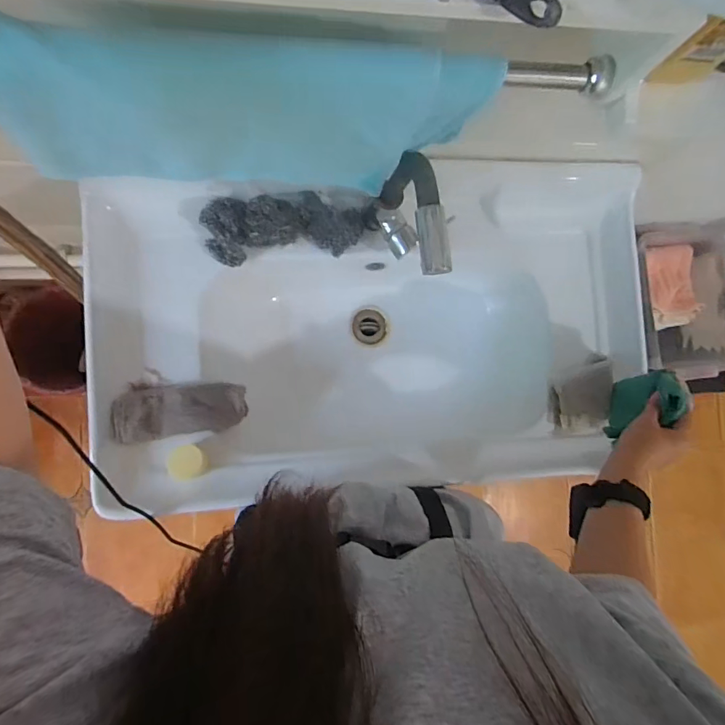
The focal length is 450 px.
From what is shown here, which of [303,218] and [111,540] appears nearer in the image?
[303,218]

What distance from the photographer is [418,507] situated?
49.8 cm

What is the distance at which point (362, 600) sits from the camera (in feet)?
0.949

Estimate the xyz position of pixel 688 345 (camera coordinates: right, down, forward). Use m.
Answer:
(0.759, -0.039, 1.049)

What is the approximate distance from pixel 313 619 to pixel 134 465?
16.19 inches

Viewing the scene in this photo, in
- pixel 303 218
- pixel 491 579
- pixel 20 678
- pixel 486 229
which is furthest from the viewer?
pixel 486 229

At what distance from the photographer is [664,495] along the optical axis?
1.451m

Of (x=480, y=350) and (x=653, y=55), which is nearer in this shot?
(x=653, y=55)

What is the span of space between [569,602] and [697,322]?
97.9 centimetres

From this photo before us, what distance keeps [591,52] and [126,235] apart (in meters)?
0.556

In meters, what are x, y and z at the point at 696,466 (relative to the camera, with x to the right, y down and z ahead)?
(1.031, 0.322, 1.391)

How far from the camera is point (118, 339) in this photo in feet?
1.959

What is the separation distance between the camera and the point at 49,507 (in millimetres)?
278

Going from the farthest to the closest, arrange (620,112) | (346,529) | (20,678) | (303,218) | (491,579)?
1. (303,218)
2. (346,529)
3. (620,112)
4. (491,579)
5. (20,678)

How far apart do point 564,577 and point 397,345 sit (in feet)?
1.678

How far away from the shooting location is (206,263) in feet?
2.114

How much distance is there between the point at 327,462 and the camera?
2.110 ft

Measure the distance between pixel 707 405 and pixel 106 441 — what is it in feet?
5.597

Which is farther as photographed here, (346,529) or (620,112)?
(346,529)

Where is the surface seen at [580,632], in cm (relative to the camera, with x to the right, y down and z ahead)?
(13.3, 16.5, 27.6)

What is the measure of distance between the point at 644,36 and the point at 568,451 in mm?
537

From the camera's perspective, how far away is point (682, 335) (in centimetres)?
105.3

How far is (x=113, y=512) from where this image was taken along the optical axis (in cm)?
55.3
